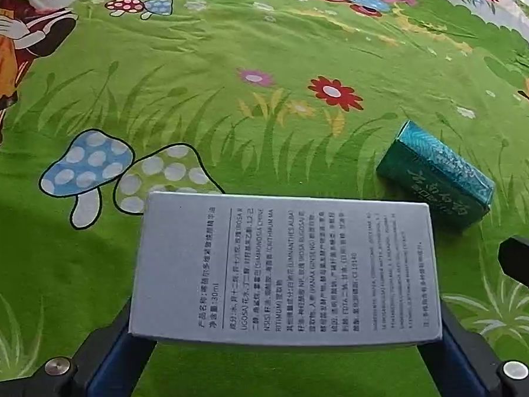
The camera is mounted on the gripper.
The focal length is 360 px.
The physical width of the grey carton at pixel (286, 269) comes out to 4.1 centimeters.
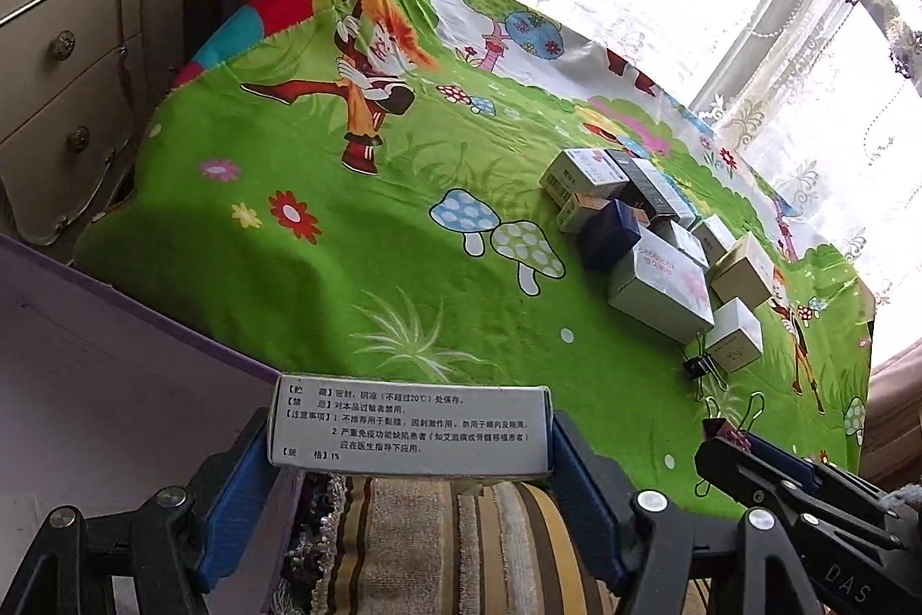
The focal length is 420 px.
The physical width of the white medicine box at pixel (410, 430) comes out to 2.3 centimeters.
